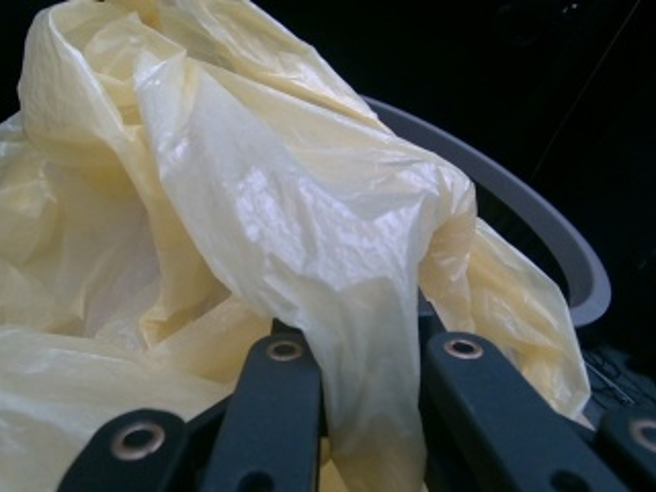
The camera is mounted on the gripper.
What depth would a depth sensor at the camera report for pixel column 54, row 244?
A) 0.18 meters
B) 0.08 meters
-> A
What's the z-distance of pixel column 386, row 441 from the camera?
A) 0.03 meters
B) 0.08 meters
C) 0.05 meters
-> B
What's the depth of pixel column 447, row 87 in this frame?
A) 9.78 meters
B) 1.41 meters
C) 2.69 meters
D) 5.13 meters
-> B
